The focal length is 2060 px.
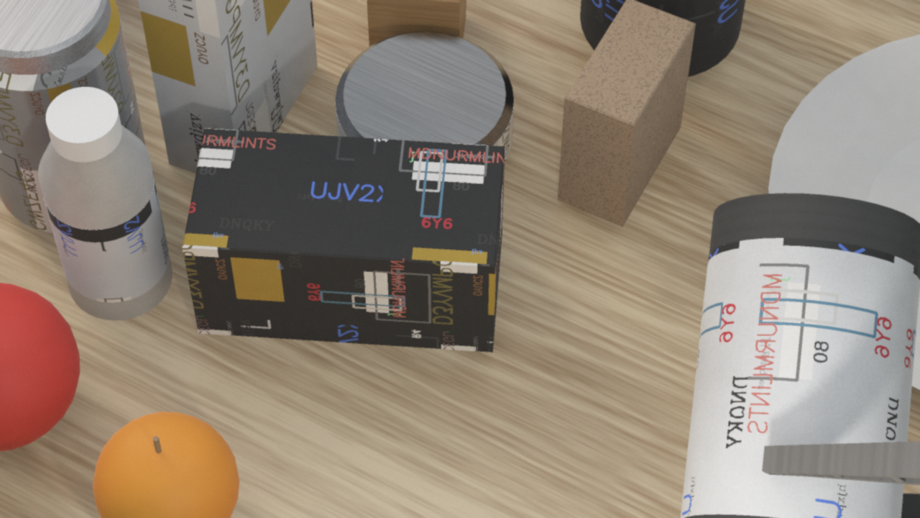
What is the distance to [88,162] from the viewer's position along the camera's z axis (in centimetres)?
86.6

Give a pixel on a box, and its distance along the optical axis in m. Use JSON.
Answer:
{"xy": [624, 111], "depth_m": 0.916}

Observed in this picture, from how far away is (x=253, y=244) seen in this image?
88.5cm

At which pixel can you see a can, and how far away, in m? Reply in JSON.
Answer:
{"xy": [426, 92], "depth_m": 0.978}

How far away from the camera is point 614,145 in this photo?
3.053 ft

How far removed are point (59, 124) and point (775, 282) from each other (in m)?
0.345

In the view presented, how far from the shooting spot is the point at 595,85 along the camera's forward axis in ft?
3.034

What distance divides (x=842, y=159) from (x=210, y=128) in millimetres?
300

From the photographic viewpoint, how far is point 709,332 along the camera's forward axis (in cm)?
66.5

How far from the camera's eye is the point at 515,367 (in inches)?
36.67

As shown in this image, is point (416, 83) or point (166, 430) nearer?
point (166, 430)

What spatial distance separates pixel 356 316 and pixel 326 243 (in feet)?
0.157

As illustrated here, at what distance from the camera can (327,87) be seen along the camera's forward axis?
102.5 centimetres

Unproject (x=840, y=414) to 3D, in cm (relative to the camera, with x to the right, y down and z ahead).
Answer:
(11.7, 4.8, 63.5)

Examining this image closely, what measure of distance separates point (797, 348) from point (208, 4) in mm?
349

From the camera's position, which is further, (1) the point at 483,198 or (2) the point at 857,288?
(1) the point at 483,198

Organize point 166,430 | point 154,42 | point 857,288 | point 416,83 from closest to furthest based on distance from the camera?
point 857,288
point 166,430
point 154,42
point 416,83

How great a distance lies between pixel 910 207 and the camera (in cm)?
97.8

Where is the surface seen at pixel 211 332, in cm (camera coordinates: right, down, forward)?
(-11.3, 3.3, 93.9)
